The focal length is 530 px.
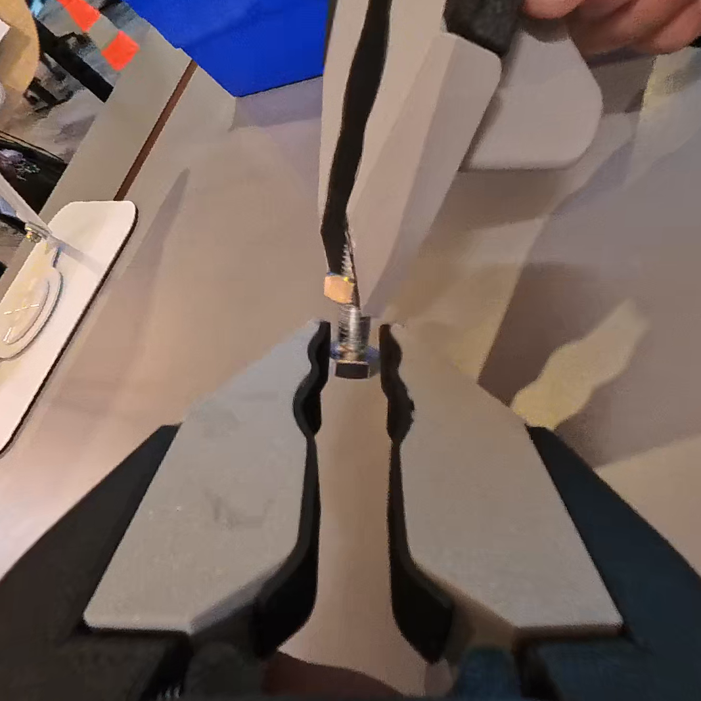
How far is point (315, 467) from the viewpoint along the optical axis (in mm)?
91

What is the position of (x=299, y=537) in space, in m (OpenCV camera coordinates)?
(-0.007, 0.027, 0.073)

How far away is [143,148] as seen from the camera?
48.5 centimetres

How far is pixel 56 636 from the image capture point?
0.061 m

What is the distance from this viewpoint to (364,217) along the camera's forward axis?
0.127 meters

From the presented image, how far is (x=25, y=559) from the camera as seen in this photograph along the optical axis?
0.070m

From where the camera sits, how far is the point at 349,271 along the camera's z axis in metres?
0.145

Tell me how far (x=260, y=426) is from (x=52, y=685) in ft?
0.154

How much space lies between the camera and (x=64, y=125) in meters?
3.622

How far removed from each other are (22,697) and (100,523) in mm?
24

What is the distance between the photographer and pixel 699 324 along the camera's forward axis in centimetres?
16.0

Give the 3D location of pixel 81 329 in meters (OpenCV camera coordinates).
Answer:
(-0.199, -0.014, 0.393)

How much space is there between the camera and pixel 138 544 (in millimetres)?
72

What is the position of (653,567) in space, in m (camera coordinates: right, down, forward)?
(0.040, 0.029, 0.069)
